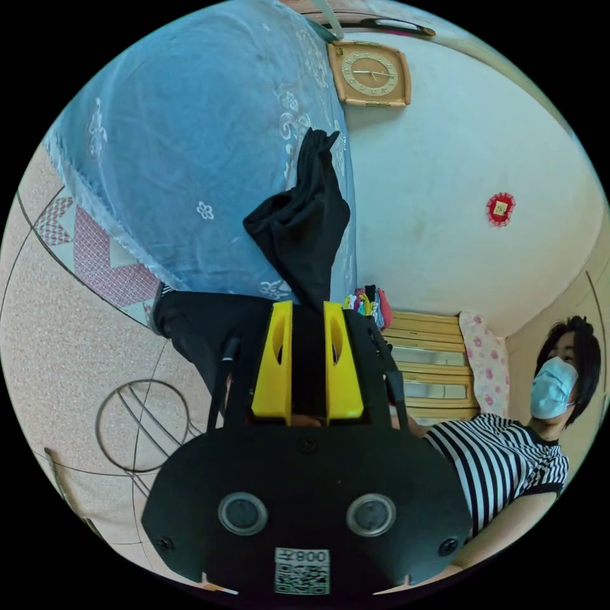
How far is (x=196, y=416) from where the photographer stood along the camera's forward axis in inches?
37.23

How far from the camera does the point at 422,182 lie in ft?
3.608

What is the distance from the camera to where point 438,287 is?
2138 mm

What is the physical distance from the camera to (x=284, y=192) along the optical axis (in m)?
0.259

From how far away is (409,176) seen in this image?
1099 mm

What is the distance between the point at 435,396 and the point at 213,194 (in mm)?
3111

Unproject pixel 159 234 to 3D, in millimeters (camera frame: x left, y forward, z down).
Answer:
(313, 275, -155)

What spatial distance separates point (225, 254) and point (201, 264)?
0.112 meters

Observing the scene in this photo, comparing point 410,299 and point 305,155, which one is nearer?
point 305,155

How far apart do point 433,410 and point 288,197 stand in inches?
118.42

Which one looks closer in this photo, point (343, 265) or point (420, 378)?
point (343, 265)

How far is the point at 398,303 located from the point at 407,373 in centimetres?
112.5

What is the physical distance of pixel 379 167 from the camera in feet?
3.672

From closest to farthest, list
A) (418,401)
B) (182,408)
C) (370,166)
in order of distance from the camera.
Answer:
(182,408) → (370,166) → (418,401)

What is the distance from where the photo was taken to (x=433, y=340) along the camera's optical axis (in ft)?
7.900

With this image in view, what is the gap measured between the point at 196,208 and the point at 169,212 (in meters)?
0.072

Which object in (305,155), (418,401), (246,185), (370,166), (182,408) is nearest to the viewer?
(246,185)

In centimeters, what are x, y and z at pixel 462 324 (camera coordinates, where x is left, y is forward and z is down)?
(-258.7, 231.6, 25.6)

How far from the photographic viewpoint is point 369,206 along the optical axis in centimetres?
147.3

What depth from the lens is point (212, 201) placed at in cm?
19.5

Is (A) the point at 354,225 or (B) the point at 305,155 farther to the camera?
(A) the point at 354,225

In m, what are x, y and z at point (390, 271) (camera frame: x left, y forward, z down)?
(-1.065, 2.151, -0.495)

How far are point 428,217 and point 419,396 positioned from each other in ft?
7.709
